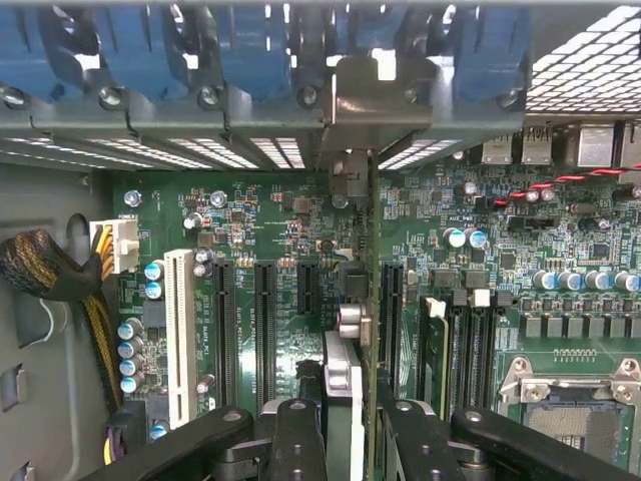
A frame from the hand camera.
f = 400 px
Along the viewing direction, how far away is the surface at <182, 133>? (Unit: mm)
I'd estimate 90 millimeters.

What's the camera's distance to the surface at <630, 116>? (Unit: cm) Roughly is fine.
Estimated at 15 centimeters.

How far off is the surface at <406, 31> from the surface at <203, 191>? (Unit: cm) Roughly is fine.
Roughly 14 centimeters.

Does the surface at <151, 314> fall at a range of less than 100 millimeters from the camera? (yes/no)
No

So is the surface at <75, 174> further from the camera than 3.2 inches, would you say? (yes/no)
Yes

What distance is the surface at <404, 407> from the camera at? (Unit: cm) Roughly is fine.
I'd say 10 centimeters.

